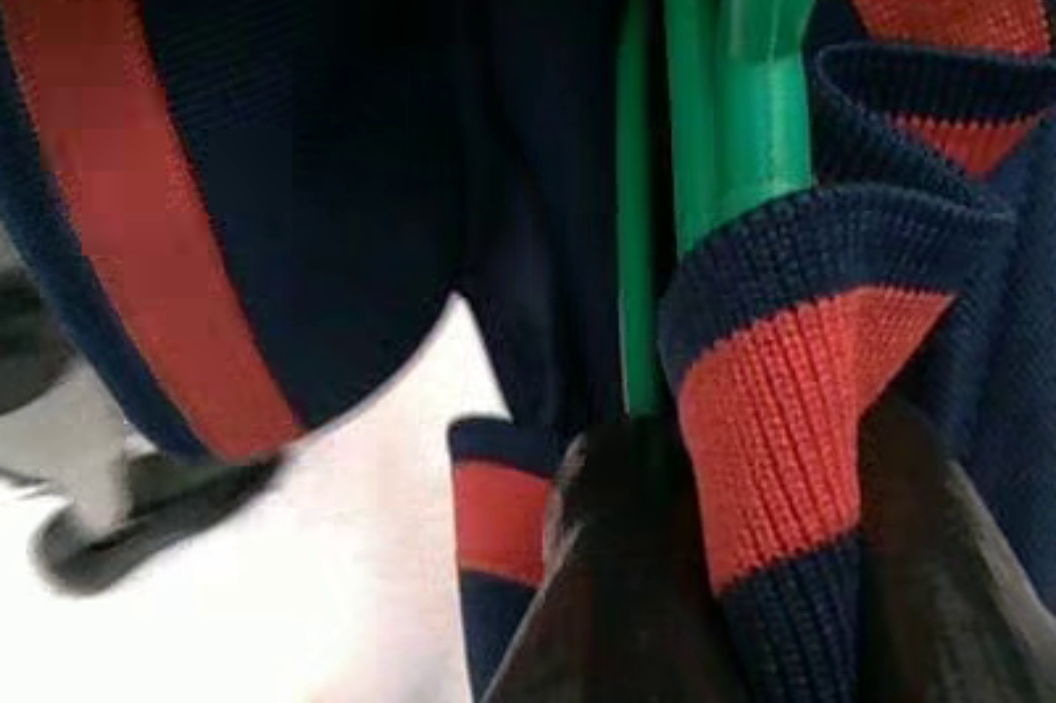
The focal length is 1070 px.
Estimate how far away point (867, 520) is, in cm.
6.1
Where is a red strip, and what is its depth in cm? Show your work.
Position in the image: (88, 80)
Endpoints: (59, 185), (178, 142)
Apparent size = √((178 - 59)² + (185 - 142)²) = 127 px
True size ≈ 1.1 cm
Distance = focal length · true size / apparent size = 1070 · 1.1 / 127 = 9.3 cm
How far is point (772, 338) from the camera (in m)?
0.061
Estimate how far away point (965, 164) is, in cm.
8.1
